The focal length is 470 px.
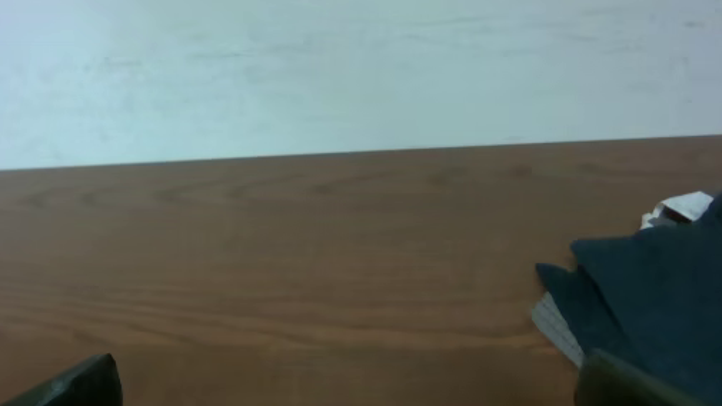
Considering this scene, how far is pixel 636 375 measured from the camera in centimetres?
8.0

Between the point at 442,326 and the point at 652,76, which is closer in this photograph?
the point at 442,326

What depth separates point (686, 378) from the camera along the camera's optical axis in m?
0.261

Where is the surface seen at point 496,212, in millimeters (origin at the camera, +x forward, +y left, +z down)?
(457, -132, 9)

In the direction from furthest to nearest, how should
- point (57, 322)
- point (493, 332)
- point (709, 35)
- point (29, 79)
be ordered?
point (29, 79)
point (709, 35)
point (57, 322)
point (493, 332)

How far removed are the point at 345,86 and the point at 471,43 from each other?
15.4 cm

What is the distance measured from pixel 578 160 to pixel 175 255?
44.7cm

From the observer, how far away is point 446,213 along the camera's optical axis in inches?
18.22

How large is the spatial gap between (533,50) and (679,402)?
52.4cm

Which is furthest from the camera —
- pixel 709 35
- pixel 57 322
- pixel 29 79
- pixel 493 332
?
pixel 29 79

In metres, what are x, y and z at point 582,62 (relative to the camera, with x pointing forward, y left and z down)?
(0.533, -0.248, -0.158)

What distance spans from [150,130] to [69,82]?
12.2cm

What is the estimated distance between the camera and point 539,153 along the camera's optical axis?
1.838 feet

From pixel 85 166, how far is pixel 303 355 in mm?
538

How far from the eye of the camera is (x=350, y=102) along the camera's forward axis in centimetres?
58.6

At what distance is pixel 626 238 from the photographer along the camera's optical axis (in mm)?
344

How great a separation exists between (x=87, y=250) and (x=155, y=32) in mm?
283

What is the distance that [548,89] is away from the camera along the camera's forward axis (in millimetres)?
552

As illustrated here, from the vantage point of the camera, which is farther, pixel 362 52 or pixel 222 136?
pixel 222 136

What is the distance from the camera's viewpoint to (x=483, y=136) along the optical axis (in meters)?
0.589

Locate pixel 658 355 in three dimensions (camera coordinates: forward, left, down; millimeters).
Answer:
(275, -176, 90)

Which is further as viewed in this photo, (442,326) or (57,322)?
(57,322)

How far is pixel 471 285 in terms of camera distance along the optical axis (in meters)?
0.367
